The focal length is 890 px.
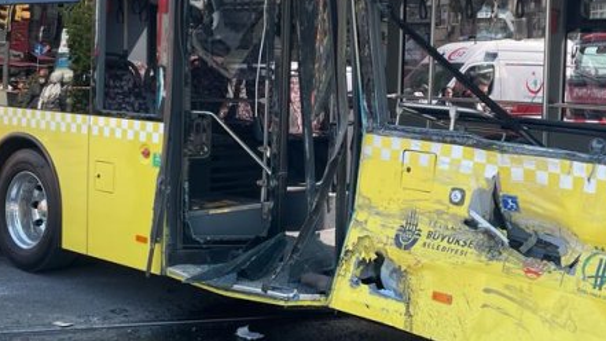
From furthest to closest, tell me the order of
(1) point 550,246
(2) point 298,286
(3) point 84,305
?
1. (3) point 84,305
2. (2) point 298,286
3. (1) point 550,246

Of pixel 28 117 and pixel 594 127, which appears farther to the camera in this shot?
pixel 28 117

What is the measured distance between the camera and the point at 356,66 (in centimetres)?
484

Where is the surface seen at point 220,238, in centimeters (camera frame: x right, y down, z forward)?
(-56, 46, 614)

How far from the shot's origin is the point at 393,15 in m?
4.91

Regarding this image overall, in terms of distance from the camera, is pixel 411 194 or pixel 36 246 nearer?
pixel 411 194

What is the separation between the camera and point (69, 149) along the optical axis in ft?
22.1

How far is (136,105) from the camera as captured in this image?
6123 mm

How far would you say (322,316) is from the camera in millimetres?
6219

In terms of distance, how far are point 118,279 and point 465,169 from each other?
12.6 feet

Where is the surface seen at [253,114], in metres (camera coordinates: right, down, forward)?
(-0.34, -0.39, 6.21)

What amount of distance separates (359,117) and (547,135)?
1.75 m

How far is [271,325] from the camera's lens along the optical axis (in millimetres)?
6014

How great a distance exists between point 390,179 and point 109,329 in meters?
2.37

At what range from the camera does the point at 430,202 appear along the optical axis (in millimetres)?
4463

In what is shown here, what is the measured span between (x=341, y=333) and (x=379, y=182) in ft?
5.01

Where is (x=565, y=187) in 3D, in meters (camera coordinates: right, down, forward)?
(1.17, 0.08, 3.89)

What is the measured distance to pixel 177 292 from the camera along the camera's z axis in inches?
270

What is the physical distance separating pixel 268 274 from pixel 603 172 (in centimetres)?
255

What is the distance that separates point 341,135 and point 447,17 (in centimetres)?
287

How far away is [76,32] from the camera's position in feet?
21.5

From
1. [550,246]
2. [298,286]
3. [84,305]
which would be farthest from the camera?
[84,305]
